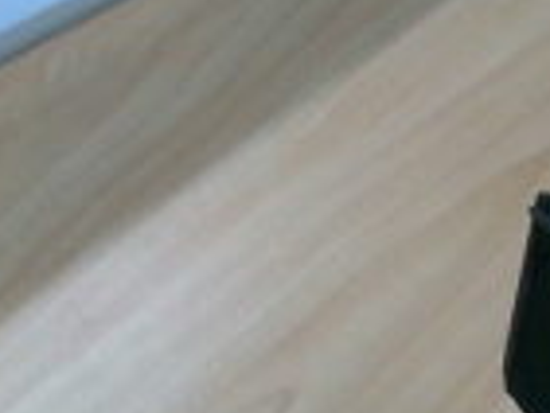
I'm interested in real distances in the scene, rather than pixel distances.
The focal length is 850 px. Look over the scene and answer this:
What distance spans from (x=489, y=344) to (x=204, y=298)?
8.3cm

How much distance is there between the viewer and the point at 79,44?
0.33m

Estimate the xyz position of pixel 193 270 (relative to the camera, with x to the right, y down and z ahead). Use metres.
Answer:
(-0.026, 0.020, 0.259)

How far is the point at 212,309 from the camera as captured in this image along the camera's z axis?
24.9 cm

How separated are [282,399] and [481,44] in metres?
0.20

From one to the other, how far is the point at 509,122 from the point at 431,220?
6.7cm

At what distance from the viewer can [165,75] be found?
0.33 m

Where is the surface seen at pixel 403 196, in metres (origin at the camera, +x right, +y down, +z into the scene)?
(0.042, -0.003, 0.298)

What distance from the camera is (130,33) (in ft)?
1.13

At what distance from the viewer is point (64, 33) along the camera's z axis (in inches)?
13.28

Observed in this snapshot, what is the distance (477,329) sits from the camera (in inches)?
10.23

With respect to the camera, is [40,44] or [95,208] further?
[40,44]

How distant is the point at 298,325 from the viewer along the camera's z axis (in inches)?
9.86

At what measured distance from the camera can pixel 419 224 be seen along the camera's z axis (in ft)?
0.95

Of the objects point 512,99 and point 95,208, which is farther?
point 512,99

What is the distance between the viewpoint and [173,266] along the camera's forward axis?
10.17 inches

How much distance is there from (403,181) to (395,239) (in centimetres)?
2.9

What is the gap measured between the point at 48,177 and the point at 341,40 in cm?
14.3

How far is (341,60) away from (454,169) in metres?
0.07

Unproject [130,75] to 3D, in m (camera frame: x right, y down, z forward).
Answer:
(-0.056, -0.050, 0.324)
